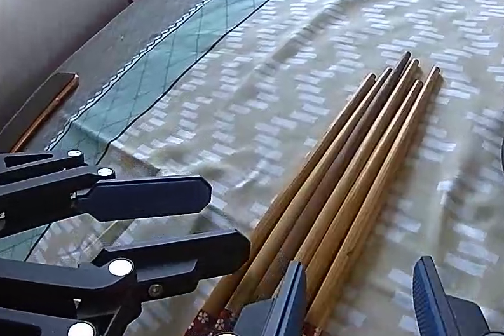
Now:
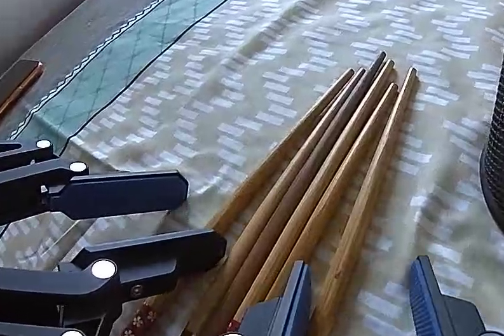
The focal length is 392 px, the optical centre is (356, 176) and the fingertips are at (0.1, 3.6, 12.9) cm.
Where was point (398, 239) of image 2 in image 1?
[426, 220]
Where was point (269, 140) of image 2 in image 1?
[303, 136]
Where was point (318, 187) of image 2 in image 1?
[349, 177]
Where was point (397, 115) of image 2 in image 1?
[421, 109]
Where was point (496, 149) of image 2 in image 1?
out of view
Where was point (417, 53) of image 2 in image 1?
[440, 51]
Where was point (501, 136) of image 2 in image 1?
out of view
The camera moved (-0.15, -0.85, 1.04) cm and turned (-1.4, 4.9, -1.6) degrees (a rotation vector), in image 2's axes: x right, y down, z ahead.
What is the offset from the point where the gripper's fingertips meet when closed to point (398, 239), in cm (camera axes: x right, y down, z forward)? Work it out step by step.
Same point in image 1: (426, 220)
Lens distortion: small
Without the rotation = (426, 220) rotated by (1.4, -4.9, 1.6) degrees = (391, 211)
Shift in y = 211 - 239 = -28 px
Pixels from centre = 211 - 176 = 35 px
Depth = (focal length * move down - pixels from centre * move ahead) / shift = (392 * (-0.85) - 35 * 1.04) / (-28) = (-333.2 - 36.4) / (-28) = -369.6 / (-28) = 13.2 cm
Right of the camera = (x - centre x) * depth / focal length = (398 - 356) * 13.2 / 392 = 1.4 cm
Down from the camera = (y - centre y) * depth / focal length = (239 - 176) * 13.2 / 392 = 2.1 cm
Offset = (right, down, depth) - fingertips = (1.4, 2.1, 13.2) - (0.1, 3.6, 12.9) = (1.3, -1.5, 0.3) cm
Between the fingers? maybe
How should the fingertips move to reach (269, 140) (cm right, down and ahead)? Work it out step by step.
Same point in image 1: (303, 136)
Lens distortion: small
Without the rotation = (303, 136) rotated by (1.4, -4.9, 1.6) degrees = (269, 124)
Shift in y = 124 - 140 = -16 px
Pixels from centre = 124 - 176 = -52 px
Depth = (focal length * move down - pixels from centre * move ahead) / shift = (392 * (-0.85) - (-52) * 1.04) / (-16) = (-333.2 - (-54.08)) / (-16) = -279.12 / (-16) = 17.4 cm
Right of the camera = (x - centre x) * depth / focal length = (269 - 356) * 17.4 / 392 = -3.9 cm
Down from the camera = (y - centre y) * depth / focal length = (140 - 176) * 17.4 / 392 = -1.6 cm
Offset = (right, down, depth) - fingertips = (-3.9, -1.6, 17.4) - (0.1, 3.6, 12.9) = (-4.0, -5.2, 4.5) cm
Between the fingers? no
